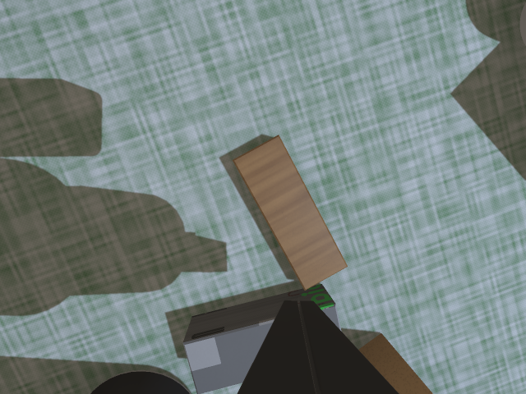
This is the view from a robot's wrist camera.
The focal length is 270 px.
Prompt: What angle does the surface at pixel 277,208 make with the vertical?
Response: 90 deg

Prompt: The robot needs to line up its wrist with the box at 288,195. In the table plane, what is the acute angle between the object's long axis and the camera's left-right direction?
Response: 61 deg

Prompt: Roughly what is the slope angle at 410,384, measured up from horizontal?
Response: 90 deg

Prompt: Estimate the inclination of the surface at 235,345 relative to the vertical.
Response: 90 deg

